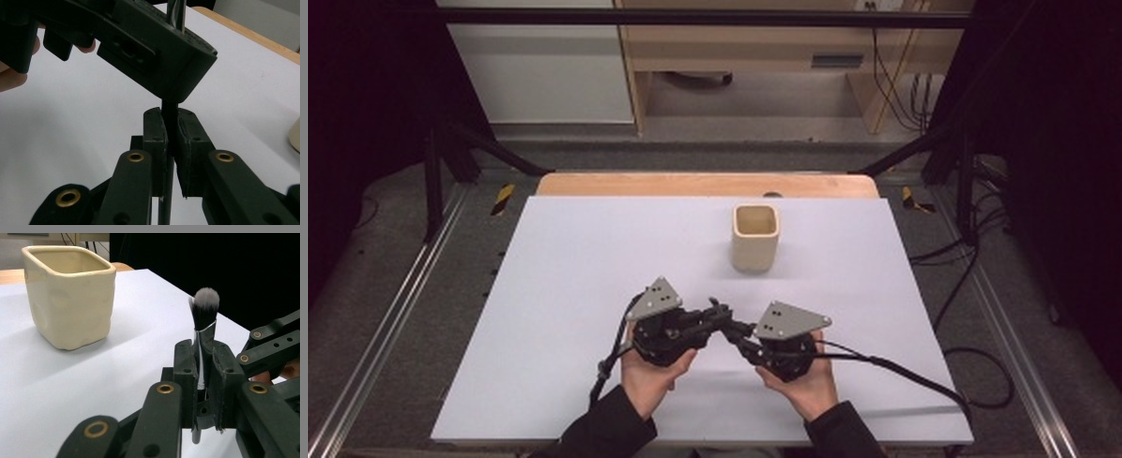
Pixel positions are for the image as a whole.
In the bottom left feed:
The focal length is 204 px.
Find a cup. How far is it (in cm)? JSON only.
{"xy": [69, 293], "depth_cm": 21.0}
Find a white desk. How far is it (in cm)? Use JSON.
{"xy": [37, 388], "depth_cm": 21.5}
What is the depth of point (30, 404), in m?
0.200
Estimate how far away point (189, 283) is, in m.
1.051
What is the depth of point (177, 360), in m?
0.089
